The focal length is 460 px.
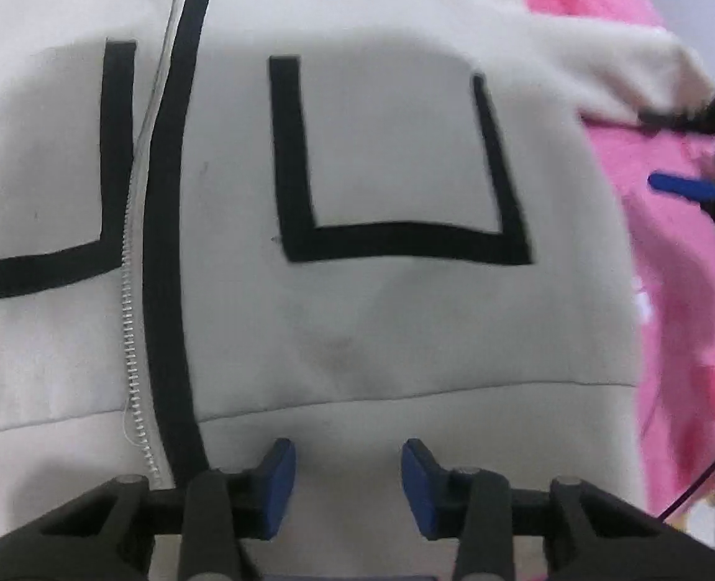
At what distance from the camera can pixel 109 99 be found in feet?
0.493

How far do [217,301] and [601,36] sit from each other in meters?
0.322

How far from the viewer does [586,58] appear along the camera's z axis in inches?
10.87

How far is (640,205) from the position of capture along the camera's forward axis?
29.4cm

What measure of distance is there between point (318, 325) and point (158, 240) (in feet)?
0.198

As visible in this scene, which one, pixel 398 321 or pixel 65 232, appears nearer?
pixel 65 232

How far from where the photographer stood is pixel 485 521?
7.7cm

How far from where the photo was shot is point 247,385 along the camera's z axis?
0.142m

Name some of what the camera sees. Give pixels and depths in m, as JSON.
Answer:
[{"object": "jacket", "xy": [343, 314], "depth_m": 0.162}, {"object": "zip", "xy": [129, 327], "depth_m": 0.132}, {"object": "pink floral bedsheet", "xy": [679, 314], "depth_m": 0.271}]

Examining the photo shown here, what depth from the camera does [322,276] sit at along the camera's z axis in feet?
0.533

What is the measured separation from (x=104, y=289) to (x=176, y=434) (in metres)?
0.051

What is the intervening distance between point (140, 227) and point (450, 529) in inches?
5.03

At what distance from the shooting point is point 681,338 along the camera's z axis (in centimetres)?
26.5

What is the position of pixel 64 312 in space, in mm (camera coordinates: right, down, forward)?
(-92, 4, 127)

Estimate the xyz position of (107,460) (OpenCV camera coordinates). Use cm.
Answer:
(-7.5, 4.8, 11.9)

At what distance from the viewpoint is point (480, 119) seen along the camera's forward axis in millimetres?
211

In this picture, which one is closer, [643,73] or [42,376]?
[42,376]

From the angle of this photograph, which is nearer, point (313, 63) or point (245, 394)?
point (245, 394)
